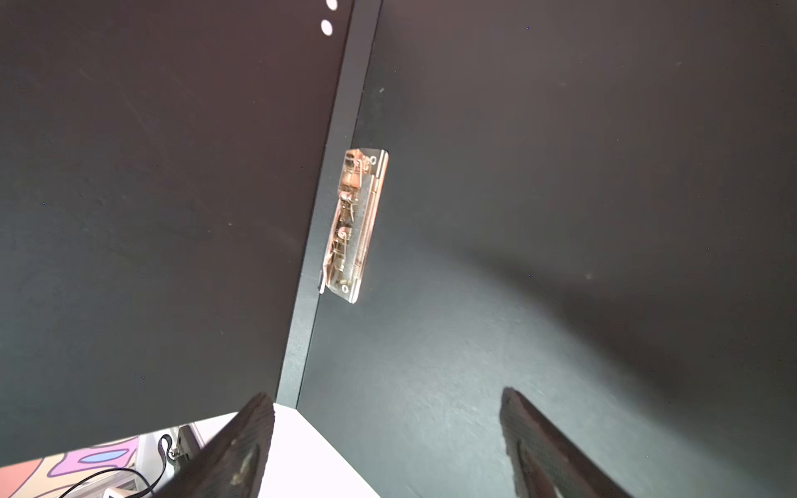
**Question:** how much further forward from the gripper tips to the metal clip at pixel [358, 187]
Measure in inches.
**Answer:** 4.9 in

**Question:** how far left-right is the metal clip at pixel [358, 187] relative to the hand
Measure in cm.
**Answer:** 1.6 cm left

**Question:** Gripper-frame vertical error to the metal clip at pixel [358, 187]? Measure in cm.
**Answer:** 3.6 cm up

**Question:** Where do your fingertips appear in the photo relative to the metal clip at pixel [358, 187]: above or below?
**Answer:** below

